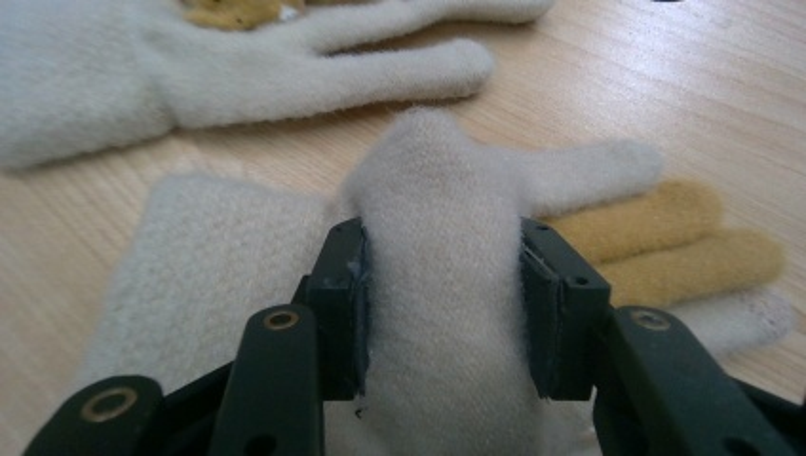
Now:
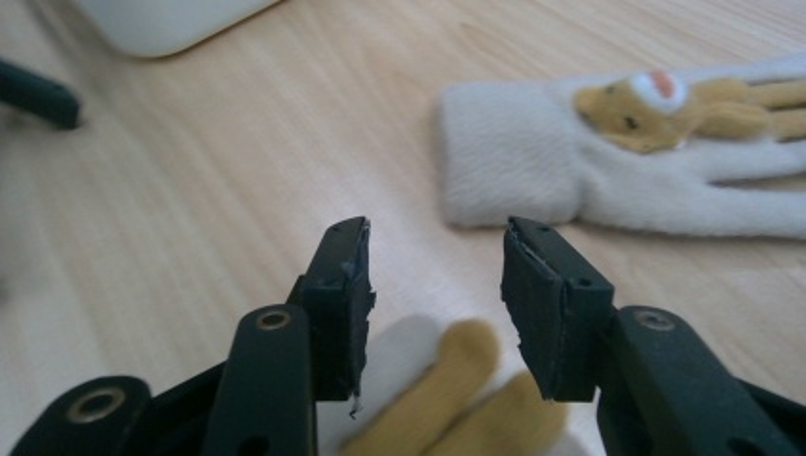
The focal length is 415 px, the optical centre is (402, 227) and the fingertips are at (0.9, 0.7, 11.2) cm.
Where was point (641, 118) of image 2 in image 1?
out of view
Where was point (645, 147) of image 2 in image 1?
[238, 21]
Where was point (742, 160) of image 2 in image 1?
[354, 21]
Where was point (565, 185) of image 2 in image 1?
[132, 85]
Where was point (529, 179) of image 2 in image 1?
[78, 86]
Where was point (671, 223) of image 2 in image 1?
[266, 106]
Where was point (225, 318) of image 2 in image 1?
out of view
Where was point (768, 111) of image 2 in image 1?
out of view
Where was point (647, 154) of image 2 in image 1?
[242, 30]
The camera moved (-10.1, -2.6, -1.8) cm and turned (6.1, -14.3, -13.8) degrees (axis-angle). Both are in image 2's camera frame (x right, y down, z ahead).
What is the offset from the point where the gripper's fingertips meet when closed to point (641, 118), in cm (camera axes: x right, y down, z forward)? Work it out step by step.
Same point in image 1: out of view, so can't triangulate
Depth: about 16.3 cm
Right of the camera = (x - centre x) * depth / focal length = (641 - 402) * 16.3 / 415 = 9.4 cm
Down from the camera = (y - centre y) * depth / focal length = (118 - 227) * 16.3 / 415 = -4.3 cm
Offset = (right, down, depth) - fingertips = (9.4, -4.3, 16.3) - (0.9, 0.7, 11.2) = (8.5, -5.0, 5.1) cm
Is that point where the fingertips would close? no
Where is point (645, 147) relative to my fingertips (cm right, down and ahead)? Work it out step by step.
Same point in image 1: (238, 21)
Lens distortion: small
With the camera's turn undone = (238, 21) rotated by (-6.1, 14.3, 13.8) degrees = (396, 64)
Disparity in x = 396 - 645 = -249 px
Pixels from centre = 396 - 402 = -6 px
Depth = (focal length * move right - pixels from centre * move ahead) / disparity = (415 * (-10.1) - (-6) * (-1.8)) / (-249) = (-4191.5 - 10.8) / (-249) = -4202.3 / (-249) = 16.9 cm
Right of the camera = (x - centre x) * depth / focal length = (645 - 402) * 16.9 / 415 = 9.9 cm
Down from the camera = (y - centre y) * depth / focal length = (147 - 227) * 16.9 / 415 = -3.3 cm
Offset = (right, down, depth) - fingertips = (9.9, -3.3, 16.9) - (0.9, 0.7, 11.2) = (9.0, -4.0, 5.7) cm
Is that point where the fingertips would close? no
